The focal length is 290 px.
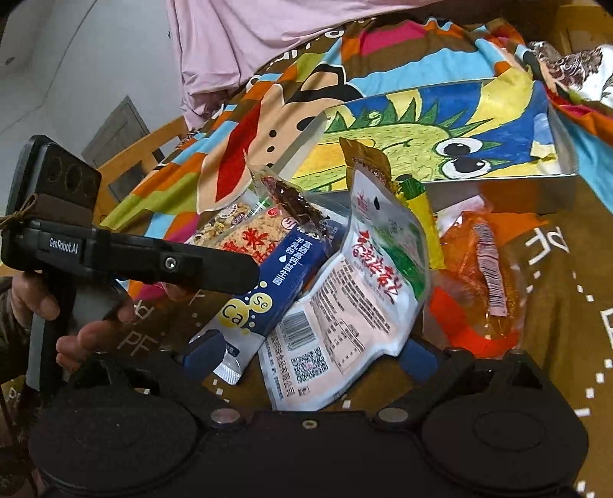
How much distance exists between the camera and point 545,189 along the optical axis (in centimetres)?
14.4

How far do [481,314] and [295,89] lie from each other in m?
0.539

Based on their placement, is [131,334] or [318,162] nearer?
[131,334]

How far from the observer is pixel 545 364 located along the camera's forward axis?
87 millimetres

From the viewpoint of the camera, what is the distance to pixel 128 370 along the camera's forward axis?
0.070 m

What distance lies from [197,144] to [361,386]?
1.845 feet

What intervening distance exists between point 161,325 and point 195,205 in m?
0.256

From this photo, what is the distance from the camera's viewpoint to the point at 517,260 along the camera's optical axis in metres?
0.130

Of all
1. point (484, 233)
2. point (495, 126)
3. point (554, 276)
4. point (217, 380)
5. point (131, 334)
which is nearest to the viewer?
point (554, 276)

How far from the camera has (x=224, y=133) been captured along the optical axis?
0.503 metres

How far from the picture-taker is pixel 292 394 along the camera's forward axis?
0.151 m

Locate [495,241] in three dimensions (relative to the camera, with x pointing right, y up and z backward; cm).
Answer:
(11.3, 1.4, -14.8)

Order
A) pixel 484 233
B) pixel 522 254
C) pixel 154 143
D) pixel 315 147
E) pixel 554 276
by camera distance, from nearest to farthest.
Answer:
pixel 554 276, pixel 522 254, pixel 484 233, pixel 315 147, pixel 154 143

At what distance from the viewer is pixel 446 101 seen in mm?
327

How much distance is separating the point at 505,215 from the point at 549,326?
0.338 feet

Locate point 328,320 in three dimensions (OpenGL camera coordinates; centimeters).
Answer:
(1.2, -3.5, -17.6)

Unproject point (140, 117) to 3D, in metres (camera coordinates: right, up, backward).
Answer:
(-0.960, 0.832, -1.264)

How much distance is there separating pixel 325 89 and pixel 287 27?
12.26 inches

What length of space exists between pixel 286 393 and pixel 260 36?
0.880 m

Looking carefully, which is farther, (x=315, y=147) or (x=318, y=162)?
(x=315, y=147)

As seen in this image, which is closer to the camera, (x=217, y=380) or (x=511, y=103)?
(x=217, y=380)

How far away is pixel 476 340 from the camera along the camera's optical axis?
12.0 cm

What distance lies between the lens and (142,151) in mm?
676
